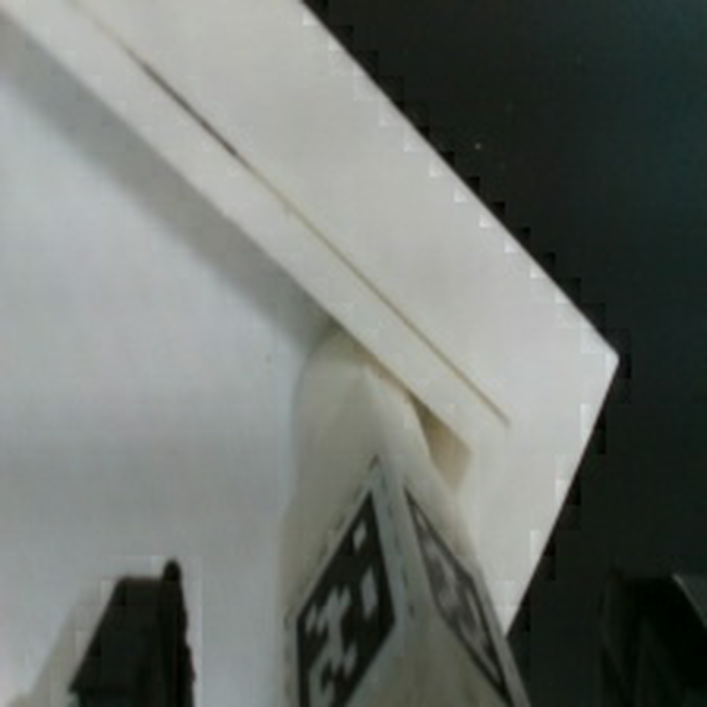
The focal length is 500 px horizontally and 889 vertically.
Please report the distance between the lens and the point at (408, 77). 0.130 m
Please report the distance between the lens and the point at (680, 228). 0.150 m
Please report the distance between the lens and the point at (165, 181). 0.123 m
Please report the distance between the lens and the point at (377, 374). 0.118 m
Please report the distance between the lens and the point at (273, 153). 0.101 m
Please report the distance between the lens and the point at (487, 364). 0.117 m
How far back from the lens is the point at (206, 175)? 0.099 m
